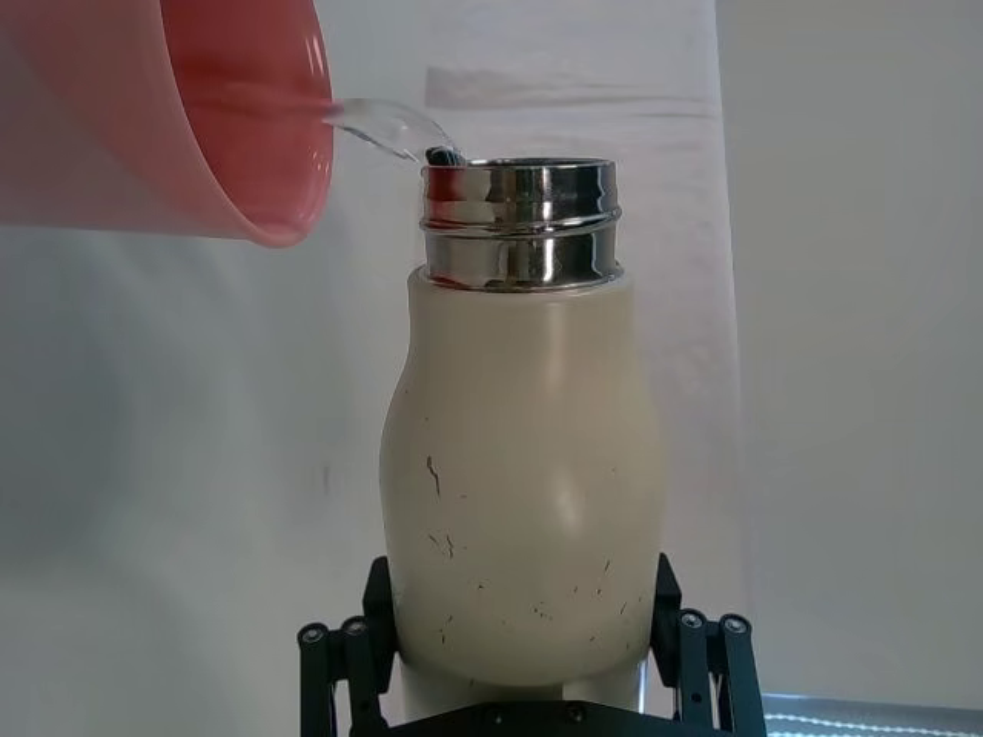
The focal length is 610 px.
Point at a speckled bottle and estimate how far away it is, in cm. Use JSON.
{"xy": [524, 464], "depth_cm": 12.0}
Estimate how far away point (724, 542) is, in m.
0.533
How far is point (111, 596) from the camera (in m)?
0.187
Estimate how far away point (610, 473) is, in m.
0.126
